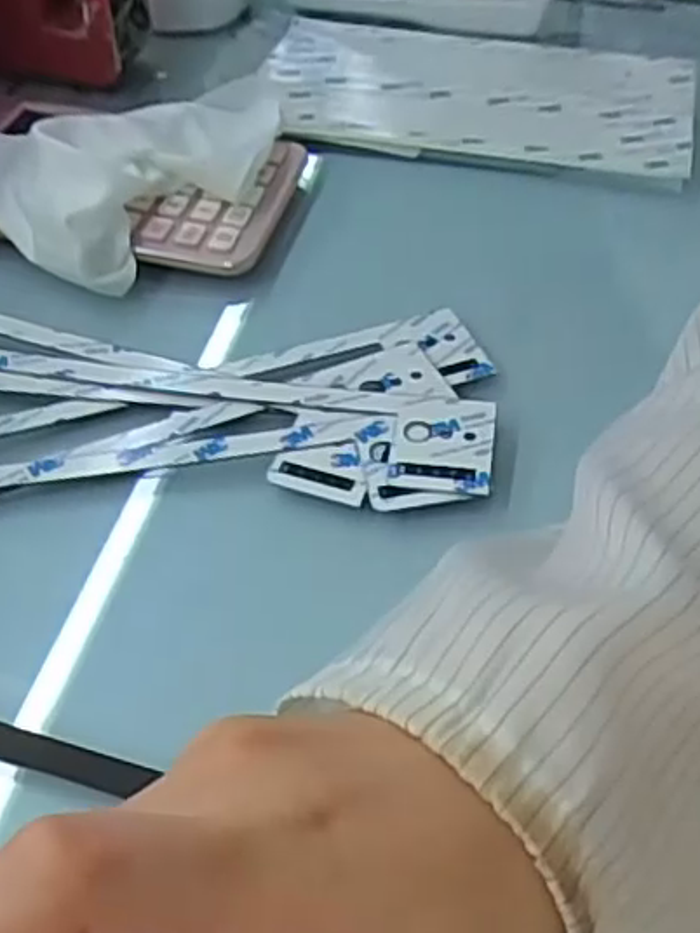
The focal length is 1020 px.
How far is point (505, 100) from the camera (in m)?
0.546
